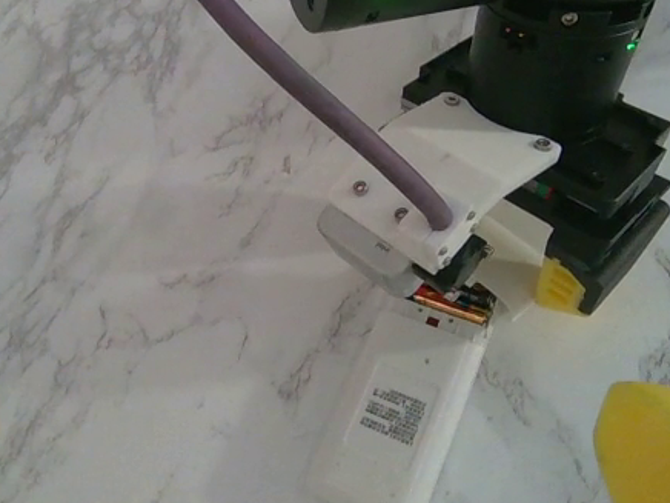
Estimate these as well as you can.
Question: Left or right: where is the remote control at (401,433) relative to the jaws?
Answer: right

Question: would 7 cm of forward travel leave the gripper short of the remote control at (401,433)
(Y/N)
Answer: Y

